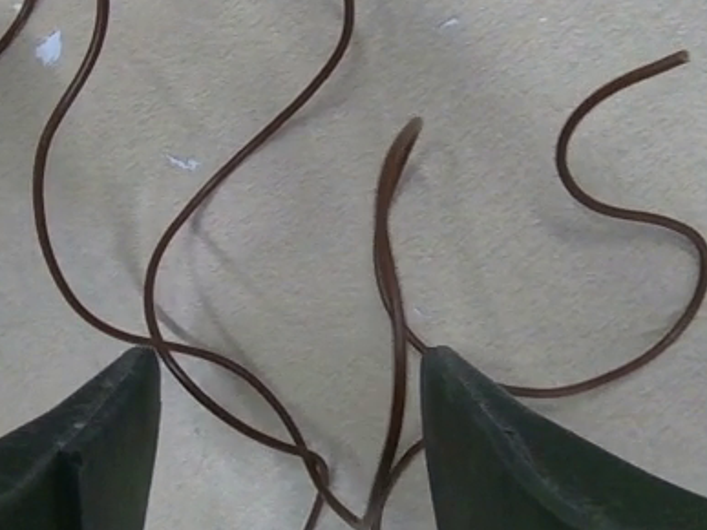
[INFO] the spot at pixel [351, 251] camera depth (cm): 16.1
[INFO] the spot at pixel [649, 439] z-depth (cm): 16.0
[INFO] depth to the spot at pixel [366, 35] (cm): 15.4
